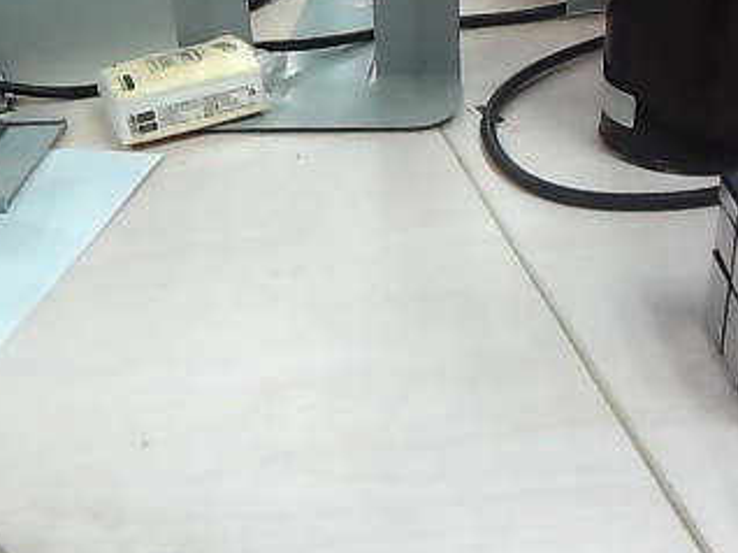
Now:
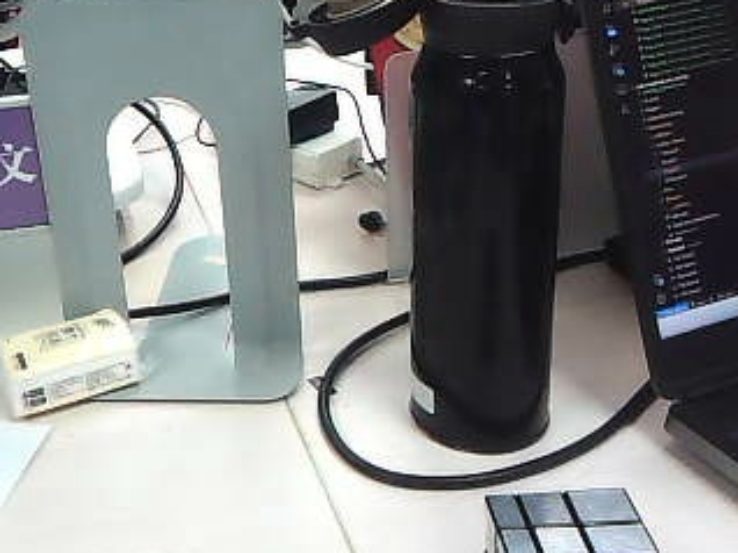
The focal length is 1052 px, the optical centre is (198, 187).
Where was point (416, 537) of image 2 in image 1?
[611, 256]
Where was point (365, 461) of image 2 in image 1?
[543, 180]
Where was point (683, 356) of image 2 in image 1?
out of view
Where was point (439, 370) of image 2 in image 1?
[643, 77]
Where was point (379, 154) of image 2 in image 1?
out of view
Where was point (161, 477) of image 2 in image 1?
[290, 201]
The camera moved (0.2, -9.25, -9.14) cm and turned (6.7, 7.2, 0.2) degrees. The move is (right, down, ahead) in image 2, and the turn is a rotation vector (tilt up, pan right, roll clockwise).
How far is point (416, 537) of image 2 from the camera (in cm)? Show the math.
Match in image 1: (611, 256)
Lens distortion: small
Corrected for the turn = (611, 256) rotated by (-6.7, -7.2, -0.2) degrees = (470, 375)
Parallax in y = 375 − 537 = -162 px
Pixels from centre = 375 − 187 = 188 px
Depth = (focal length × move down − pixels from centre × move ahead) / parallax = (1052 × (-9.25) − 188 × (-9.14)) / (-162) = (-9731 − (-1718.32)) / (-162) = -8012.68 / (-162) = 49.5 cm
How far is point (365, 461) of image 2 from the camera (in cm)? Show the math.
Match in image 1: (543, 180)
Lens distortion: small
Corrected for the turn = (543, 180) rotated by (-6.7, -7.2, -0.2) degrees = (403, 301)
Parallax in y = 301 − 461 = -160 px
Pixels from centre = 301 − 187 = 114 px
Depth = (focal length × move down − pixels from centre × move ahead) / parallax = (1052 × (-9.25) − 114 × (-9.14)) / (-160) = (-9731 − (-1041.96)) / (-160) = -8689.04 / (-160) = 54.3 cm
